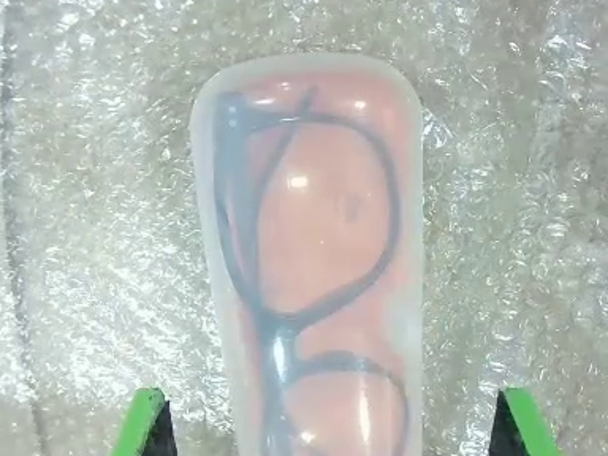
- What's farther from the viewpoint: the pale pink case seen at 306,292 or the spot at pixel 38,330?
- the spot at pixel 38,330
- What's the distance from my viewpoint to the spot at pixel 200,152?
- 15.4 cm
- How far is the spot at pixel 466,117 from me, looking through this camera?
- 15.5 cm
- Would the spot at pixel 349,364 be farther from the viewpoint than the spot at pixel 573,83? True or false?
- true
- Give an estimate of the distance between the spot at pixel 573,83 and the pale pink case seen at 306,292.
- 9.7 cm
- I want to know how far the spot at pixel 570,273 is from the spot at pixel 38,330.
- 18.7 cm
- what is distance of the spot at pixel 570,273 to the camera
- 15.8 cm
